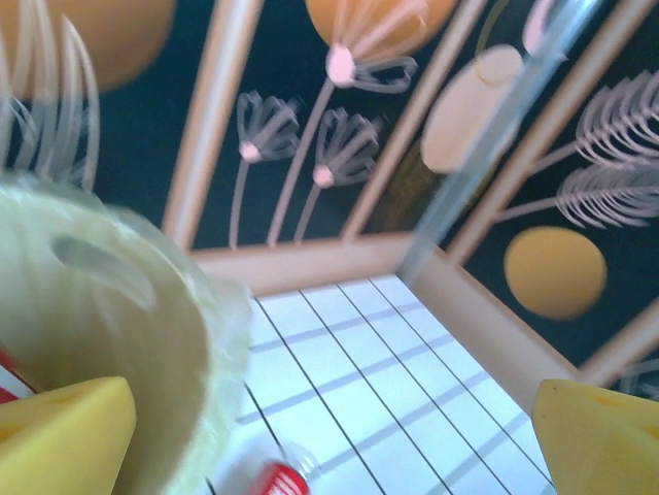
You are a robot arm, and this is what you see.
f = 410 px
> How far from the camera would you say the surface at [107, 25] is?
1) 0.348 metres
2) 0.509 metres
1)
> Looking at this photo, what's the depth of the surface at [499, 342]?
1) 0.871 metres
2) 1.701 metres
1)
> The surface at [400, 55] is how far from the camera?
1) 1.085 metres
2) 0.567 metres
2)
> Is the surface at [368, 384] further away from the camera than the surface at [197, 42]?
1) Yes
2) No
1)
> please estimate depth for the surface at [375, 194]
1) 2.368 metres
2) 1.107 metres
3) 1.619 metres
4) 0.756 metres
4)
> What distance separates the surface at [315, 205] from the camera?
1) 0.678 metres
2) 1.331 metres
1)
